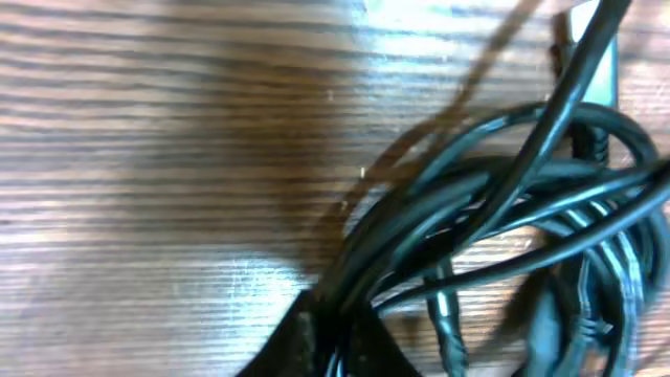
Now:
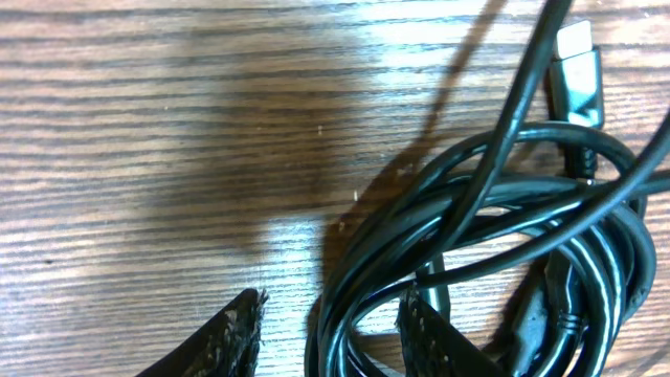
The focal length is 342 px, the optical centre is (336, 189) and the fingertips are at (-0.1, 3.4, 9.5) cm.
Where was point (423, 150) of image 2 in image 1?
[440, 127]
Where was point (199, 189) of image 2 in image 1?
[188, 151]
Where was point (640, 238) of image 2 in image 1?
[660, 229]
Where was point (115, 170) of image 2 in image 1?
[91, 121]
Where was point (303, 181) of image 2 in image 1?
[305, 152]
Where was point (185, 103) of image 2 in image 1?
[178, 49]
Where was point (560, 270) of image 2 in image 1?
[573, 269]
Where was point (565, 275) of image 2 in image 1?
[578, 275]
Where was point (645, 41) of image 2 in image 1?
out of view
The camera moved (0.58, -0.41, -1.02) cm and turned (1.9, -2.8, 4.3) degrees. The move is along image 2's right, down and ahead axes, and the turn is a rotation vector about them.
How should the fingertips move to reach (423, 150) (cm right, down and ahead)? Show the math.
Match in image 1: (440, 127)
Lens distortion: small
Corrected for the turn = (440, 127) rotated by (-1.9, 2.8, -4.3) degrees = (453, 129)
Disparity in x = 453 - 423 = 30 px
Pixels from centre = 453 - 336 = 117 px
Depth = (focal length × move right - pixels from centre × move ahead) / disparity = (342 × 0.58 - 117 × (-1.02)) / 30 = (198.36 - (-119.34)) / 30 = 317.7 / 30 = 10.6 cm
Right of the camera = (x - centre x) × depth / focal length = (423 - 336) × 10.6 / 342 = 2.7 cm
Down from the camera = (y - centre y) × depth / focal length = (150 - 189) × 10.6 / 342 = -1.2 cm
From the fingertips = (right, down, depth) - fingertips = (2.7, -1.2, 10.6) - (-0.1, 3.4, 9.5) = (2.8, -4.6, 1.1) cm
Would closing now pinch that exact spot? no
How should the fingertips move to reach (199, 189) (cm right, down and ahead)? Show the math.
Match in image 1: (188, 151)
Lens distortion: small
Corrected for the turn = (188, 151) rotated by (-1.9, 2.8, -4.3) degrees = (206, 173)
Disparity in y = 173 - 189 = -16 px
Pixels from centre = 173 - 189 = -16 px
Depth = (focal length × move down - pixels from centre × move ahead) / disparity = (342 × (-0.41) - (-16) × (-1.02)) / (-16) = (-140.22 - 16.32) / (-16) = -156.54 / (-16) = 9.8 cm
Right of the camera = (x - centre x) × depth / focal length = (199 - 336) × 9.8 / 342 = -3.9 cm
Down from the camera = (y - centre y) × depth / focal length = (189 - 189) × 9.8 / 342 = 0.0 cm
From the fingertips = (right, down, depth) - fingertips = (-3.9, 0.0, 9.8) - (-0.1, 3.4, 9.5) = (-3.8, -3.4, 0.3) cm
Would closing now pinch that exact spot? no
